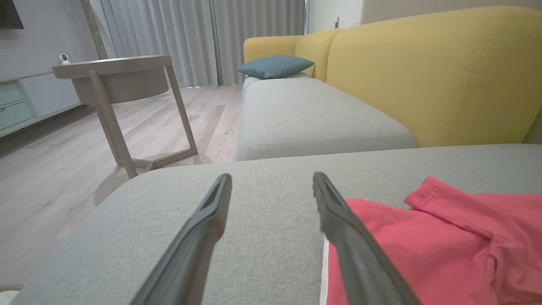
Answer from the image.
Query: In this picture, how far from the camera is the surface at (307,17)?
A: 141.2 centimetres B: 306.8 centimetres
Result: B: 306.8 centimetres
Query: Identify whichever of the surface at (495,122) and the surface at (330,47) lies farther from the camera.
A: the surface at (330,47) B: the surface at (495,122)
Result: A: the surface at (330,47)
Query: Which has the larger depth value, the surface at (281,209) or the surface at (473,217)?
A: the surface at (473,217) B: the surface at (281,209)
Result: B: the surface at (281,209)
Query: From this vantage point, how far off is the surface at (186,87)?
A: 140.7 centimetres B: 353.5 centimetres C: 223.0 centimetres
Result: B: 353.5 centimetres
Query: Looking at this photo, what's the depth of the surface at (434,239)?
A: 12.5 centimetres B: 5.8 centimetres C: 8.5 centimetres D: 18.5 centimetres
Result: D: 18.5 centimetres
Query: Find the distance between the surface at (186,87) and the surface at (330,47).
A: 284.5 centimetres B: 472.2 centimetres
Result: A: 284.5 centimetres
